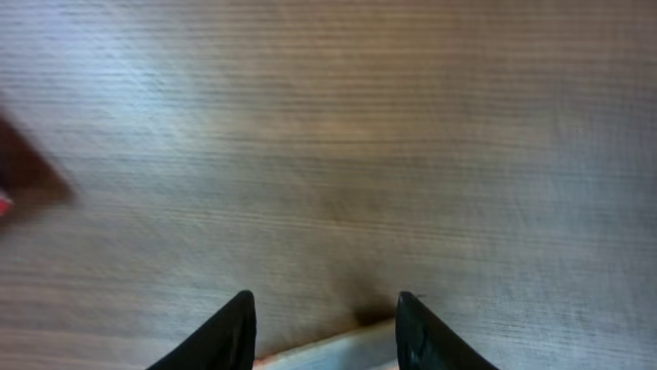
(1) What depth does the camera see the surface at <523, 25> at? No need to be exact.
Solution: About 11 centimetres.
(2) How far into the scene is the surface at <227, 170>, counting from the camera? No need to be exact.
Solution: The camera is 13 centimetres from the surface at <227, 170>.
(3) Give me the depth of the surface at <181, 43>. No need to be exact.
Solution: Close to 12 centimetres.
(4) What's the depth to the surface at <333, 223>? No need to be exact.
Solution: The surface at <333, 223> sits about 13 centimetres away.
(5) camera to the surface at <568, 313> distance pls
No need to be exact.
Solution: Maybe 13 centimetres.
(6) Tell me how far into the scene the surface at <204, 32> sits, measured from the camera. No need to be exact.
Solution: Maybe 12 centimetres.
(7) distance camera the surface at <257, 309>
No need to be exact.
Solution: About 14 centimetres.
